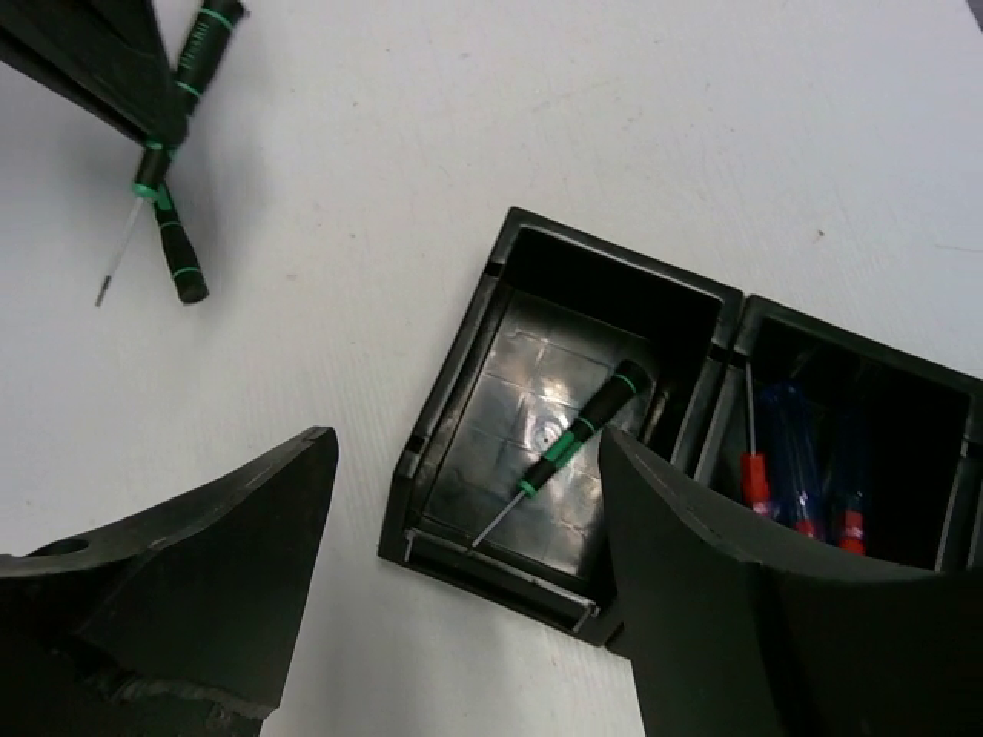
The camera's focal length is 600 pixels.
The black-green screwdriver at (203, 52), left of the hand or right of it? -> left
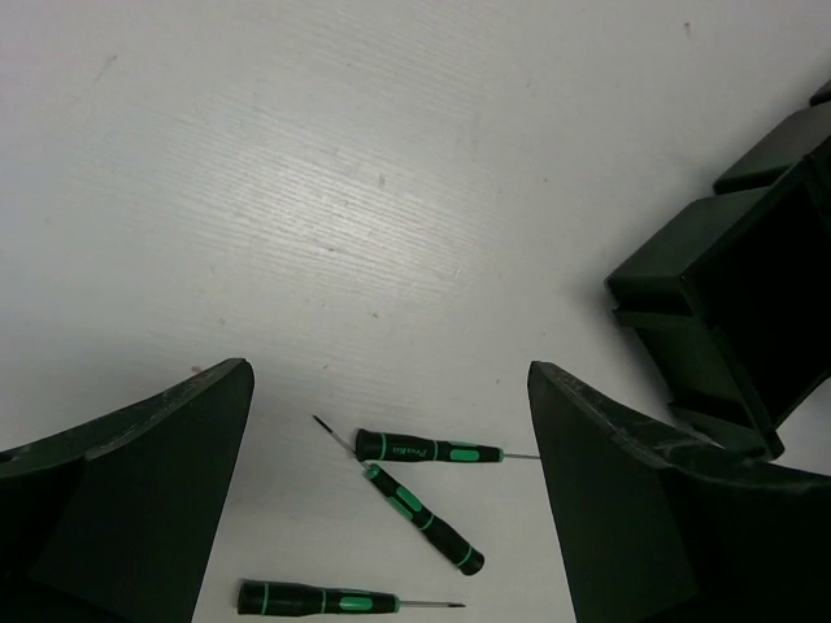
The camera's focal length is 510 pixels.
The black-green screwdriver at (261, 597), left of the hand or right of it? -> left
